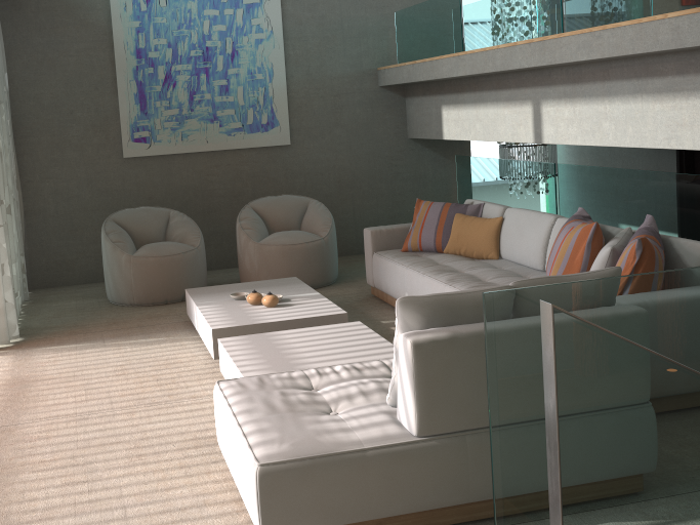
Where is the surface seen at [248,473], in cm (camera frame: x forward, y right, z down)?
(332, -37, 76)

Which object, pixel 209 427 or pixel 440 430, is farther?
pixel 209 427

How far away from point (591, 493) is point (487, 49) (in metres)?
4.59

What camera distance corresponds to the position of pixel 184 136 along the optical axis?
9.00 metres

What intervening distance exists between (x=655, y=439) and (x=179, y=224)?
5747mm

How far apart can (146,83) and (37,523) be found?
5.91 m

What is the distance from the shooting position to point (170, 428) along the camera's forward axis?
472cm

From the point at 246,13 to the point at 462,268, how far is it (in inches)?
158

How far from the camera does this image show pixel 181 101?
8940 mm

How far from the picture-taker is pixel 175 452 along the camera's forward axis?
14.4 feet

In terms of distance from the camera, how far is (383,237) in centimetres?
744

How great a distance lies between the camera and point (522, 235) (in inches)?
255

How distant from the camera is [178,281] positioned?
7769 millimetres

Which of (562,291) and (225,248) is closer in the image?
(562,291)

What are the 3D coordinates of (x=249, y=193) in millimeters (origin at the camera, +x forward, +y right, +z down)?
(9313, -1040, -716)

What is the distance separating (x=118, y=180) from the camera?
8909mm

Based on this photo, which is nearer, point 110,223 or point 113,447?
point 113,447

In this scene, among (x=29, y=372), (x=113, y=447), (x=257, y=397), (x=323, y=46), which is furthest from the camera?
(x=323, y=46)

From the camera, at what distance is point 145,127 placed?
29.1ft

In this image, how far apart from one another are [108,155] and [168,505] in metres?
5.69

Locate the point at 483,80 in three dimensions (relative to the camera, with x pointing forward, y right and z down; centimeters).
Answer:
(784, 115, -157)

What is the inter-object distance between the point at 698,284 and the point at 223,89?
21.8ft

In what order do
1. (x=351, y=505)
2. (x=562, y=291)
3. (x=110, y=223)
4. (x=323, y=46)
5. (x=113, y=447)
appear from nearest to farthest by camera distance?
(x=562, y=291) < (x=351, y=505) < (x=113, y=447) < (x=110, y=223) < (x=323, y=46)
